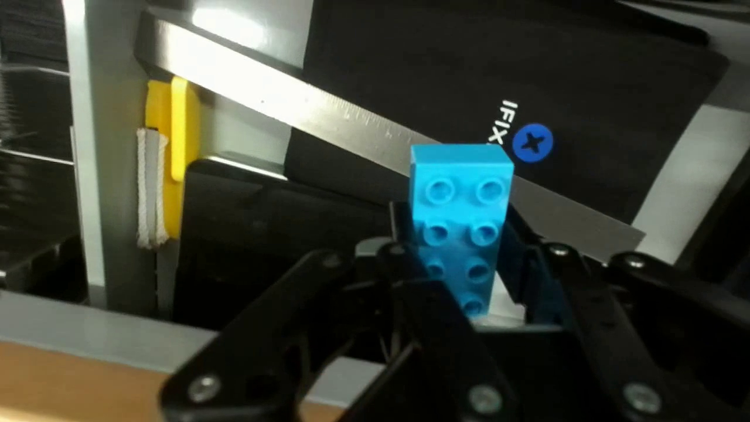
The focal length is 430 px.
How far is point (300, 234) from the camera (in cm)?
27.3
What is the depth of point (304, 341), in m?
0.106
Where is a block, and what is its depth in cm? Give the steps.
Position in the image: (462, 173)
Endpoints: (414, 228), (500, 231)
Size in the image = √((500 - 414)² + (231 - 228)²) = 86 px
Physical size ≈ 3.1 cm
Depth = focal length × physical size / size in the image = 430 × 3.1 / 86 = 15.5 cm
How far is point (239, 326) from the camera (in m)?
0.099
